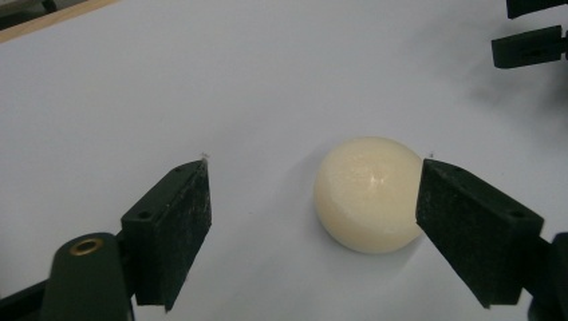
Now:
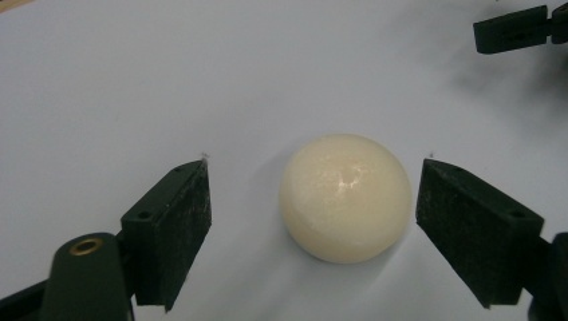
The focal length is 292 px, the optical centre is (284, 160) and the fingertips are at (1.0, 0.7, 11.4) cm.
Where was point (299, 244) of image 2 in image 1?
[330, 233]
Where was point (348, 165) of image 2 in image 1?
[379, 163]
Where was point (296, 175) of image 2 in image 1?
[332, 171]
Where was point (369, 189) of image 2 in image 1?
[397, 185]
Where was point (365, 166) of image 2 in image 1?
[393, 165]
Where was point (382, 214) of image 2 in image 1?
[410, 208]
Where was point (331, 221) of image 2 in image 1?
[364, 212]
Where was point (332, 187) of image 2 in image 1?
[365, 182]
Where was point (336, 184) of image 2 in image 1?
[368, 180]
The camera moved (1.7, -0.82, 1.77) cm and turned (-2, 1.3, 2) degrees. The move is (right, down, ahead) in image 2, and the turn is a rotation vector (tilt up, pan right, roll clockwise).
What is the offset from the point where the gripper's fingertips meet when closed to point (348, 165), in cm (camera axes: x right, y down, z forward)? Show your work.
Same point in image 1: (379, 163)
Lens distortion: small
Without the rotation = (379, 163) rotated by (2, -1.3, -2) degrees = (372, 150)
Disparity in x = 372 - 348 = 24 px
Pixels from centre = 372 - 284 = 88 px
Depth = (focal length * move right - pixels from centre * move ahead) / disparity = (292 * 1.7 - 88 * 1.77) / 24 = (496.4 - 155.76) / 24 = 340.64 / 24 = 14.2 cm
Right of the camera = (x - centre x) * depth / focal length = (348 - 284) * 14.2 / 292 = 3.1 cm
Down from the camera = (y - centre y) * depth / focal length = (165 - 160) * 14.2 / 292 = 0.2 cm
From the fingertips = (right, down, depth) - fingertips = (3.1, 0.2, 14.2) - (1.0, 0.7, 11.4) = (2.1, -0.5, 2.8) cm
Would the fingertips close on that exact spot? no
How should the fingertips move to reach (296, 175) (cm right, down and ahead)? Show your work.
Same point in image 1: (332, 171)
Lens distortion: small
Without the rotation = (332, 171) rotated by (2, -1.3, -2) degrees = (325, 159)
Disparity in x = 325 - 296 = 29 px
Pixels from centre = 325 - 284 = 41 px
Depth = (focal length * move right - pixels from centre * move ahead) / disparity = (292 * 1.7 - 41 * 1.77) / 29 = (496.4 - 72.57) / 29 = 423.83 / 29 = 14.6 cm
Right of the camera = (x - centre x) * depth / focal length = (296 - 284) * 14.6 / 292 = 0.6 cm
Down from the camera = (y - centre y) * depth / focal length = (175 - 160) * 14.6 / 292 = 0.8 cm
From the fingertips = (right, down, depth) - fingertips = (0.6, 0.8, 14.6) - (1.0, 0.7, 11.4) = (-0.4, 0.1, 3.2) cm
Would the fingertips close on that exact spot? no
